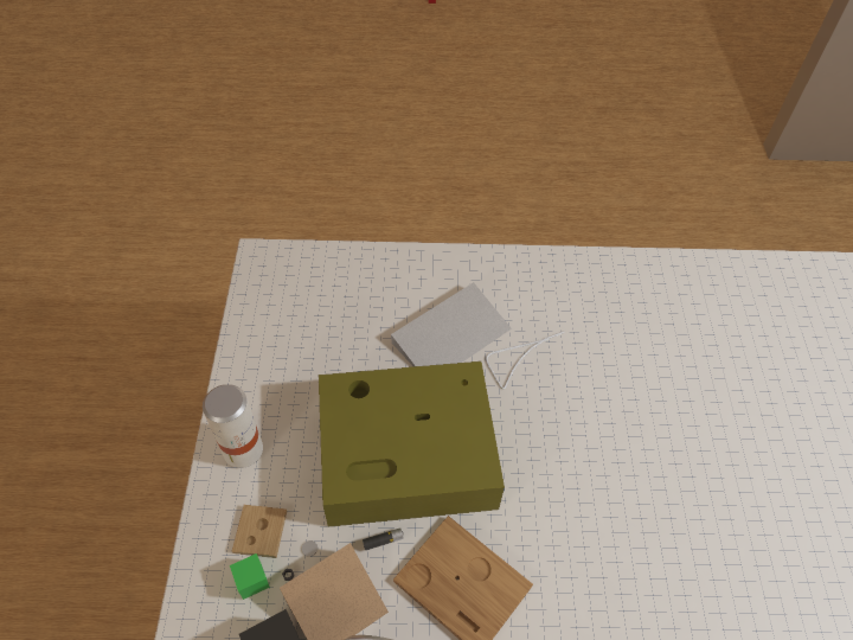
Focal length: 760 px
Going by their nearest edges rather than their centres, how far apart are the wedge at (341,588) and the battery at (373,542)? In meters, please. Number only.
0.015
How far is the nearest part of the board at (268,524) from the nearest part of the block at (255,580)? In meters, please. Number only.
0.007
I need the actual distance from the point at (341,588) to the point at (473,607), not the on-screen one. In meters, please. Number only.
0.157
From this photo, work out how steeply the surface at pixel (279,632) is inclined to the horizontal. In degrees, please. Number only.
0
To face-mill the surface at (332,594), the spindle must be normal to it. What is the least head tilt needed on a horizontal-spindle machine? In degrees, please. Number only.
65
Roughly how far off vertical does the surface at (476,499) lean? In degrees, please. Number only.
0
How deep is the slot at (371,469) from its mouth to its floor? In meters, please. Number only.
0.009
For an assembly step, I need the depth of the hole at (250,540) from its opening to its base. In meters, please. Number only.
0.006
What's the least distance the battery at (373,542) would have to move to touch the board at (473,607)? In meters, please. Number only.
0.024
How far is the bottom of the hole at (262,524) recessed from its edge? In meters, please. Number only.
0.007
